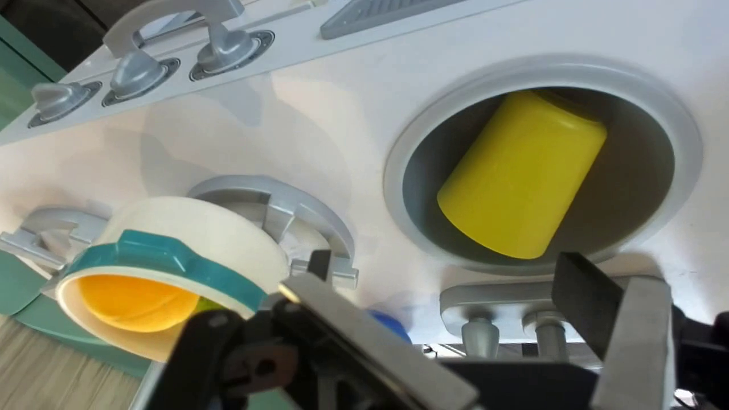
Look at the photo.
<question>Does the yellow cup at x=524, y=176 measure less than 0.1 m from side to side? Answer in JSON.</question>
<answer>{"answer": true}</answer>
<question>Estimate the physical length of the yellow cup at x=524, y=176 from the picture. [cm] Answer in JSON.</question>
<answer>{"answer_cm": 9.4}</answer>
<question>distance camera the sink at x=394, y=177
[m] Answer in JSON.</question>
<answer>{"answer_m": 0.242}</answer>
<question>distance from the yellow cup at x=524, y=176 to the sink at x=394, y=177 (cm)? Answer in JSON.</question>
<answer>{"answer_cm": 7.1}</answer>
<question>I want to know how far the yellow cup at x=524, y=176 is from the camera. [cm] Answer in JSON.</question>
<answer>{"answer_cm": 22.8}</answer>
